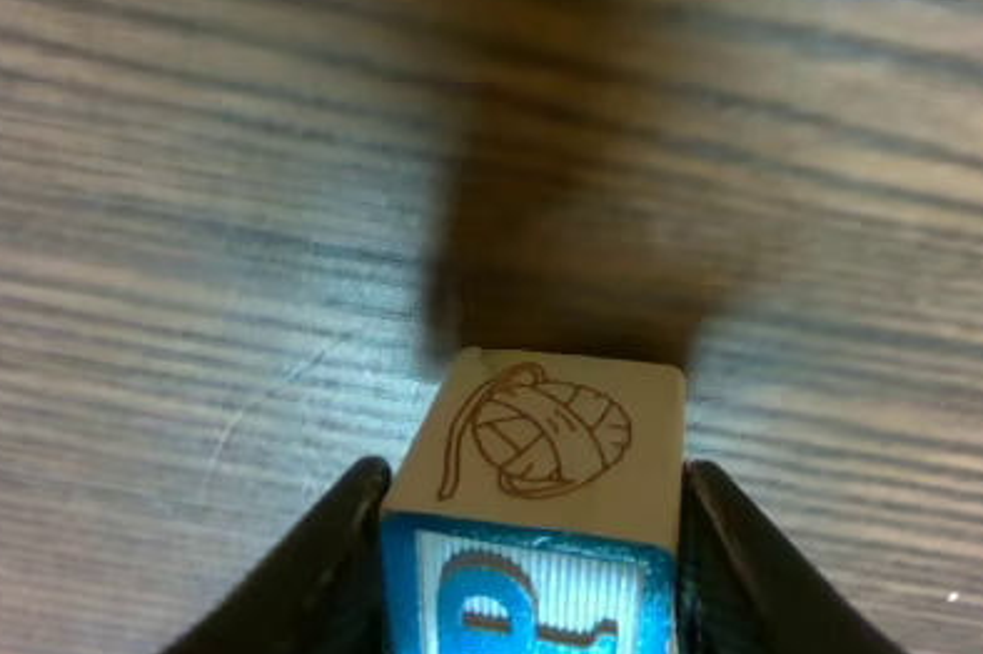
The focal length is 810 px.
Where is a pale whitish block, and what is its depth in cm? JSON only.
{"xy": [532, 500], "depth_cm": 8.0}
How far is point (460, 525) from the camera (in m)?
0.078
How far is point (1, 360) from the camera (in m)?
0.112
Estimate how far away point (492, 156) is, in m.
0.096
